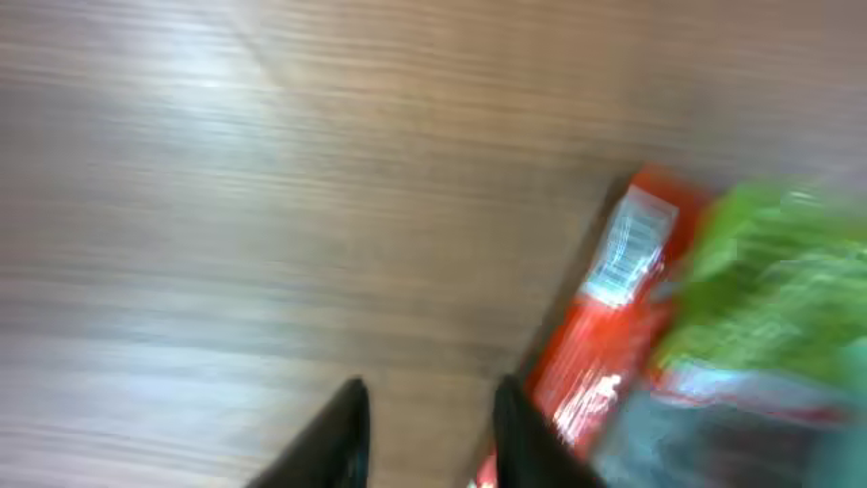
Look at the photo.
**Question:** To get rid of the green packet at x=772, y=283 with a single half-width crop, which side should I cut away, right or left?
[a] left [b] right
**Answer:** [b]

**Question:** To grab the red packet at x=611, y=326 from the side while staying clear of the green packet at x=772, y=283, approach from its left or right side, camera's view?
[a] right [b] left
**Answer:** [b]

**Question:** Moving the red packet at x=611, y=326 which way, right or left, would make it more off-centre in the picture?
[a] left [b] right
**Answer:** [b]

